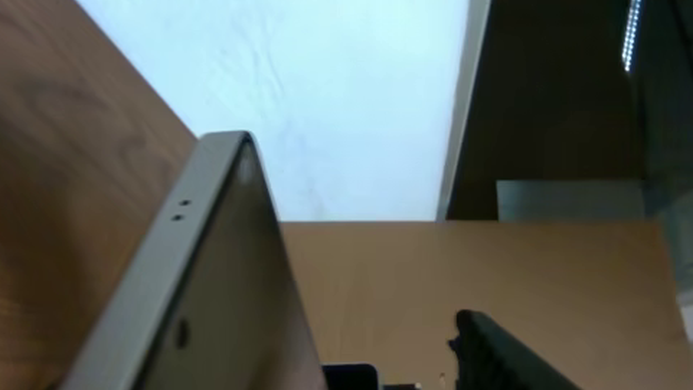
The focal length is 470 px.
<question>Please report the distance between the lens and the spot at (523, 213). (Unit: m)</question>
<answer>0.946 m</answer>
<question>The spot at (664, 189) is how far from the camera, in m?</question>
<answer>2.886 m</answer>
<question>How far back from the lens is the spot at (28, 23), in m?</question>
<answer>0.363 m</answer>
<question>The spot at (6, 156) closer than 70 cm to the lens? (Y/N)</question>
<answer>Y</answer>
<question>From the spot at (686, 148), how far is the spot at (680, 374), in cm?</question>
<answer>251.9 cm</answer>
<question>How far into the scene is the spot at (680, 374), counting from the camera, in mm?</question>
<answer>794 mm</answer>
